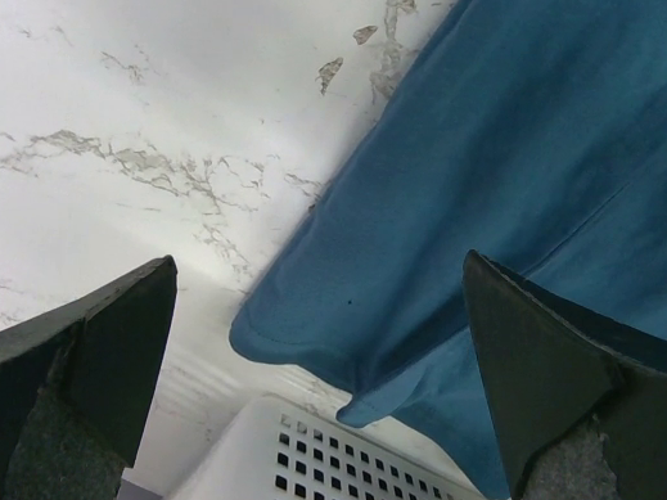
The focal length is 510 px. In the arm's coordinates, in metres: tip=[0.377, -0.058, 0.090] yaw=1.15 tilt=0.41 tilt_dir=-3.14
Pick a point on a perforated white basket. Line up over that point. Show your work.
Perforated white basket: pixel (282, 459)
Spot straight below the gripper: (346, 174)
Gap right in the picture ≈ -0.025 m
Gap up in the picture ≈ -0.145 m
Picture right, in the arm's axes = (cos(yaw), sin(yaw)) = (cos(1.15), sin(1.15)) = (0.408, 0.913)
Picture up, in the arm's axes = (-sin(yaw), cos(yaw)) = (-0.913, 0.408)
Move = gap right · picture right + gap up · picture up = -0.025 · (0.408, 0.913) + (-0.145) · (-0.913, 0.408) = (0.122, -0.082) m
Goal = tip + move = (0.377, -0.058) + (0.122, -0.082) = (0.499, -0.140) m
Length of the move = √(0.122² + (-0.082)²) = 0.147 m
Lined up before moving (within 0.02 m)? 0.147 ≥ 0.02, so no
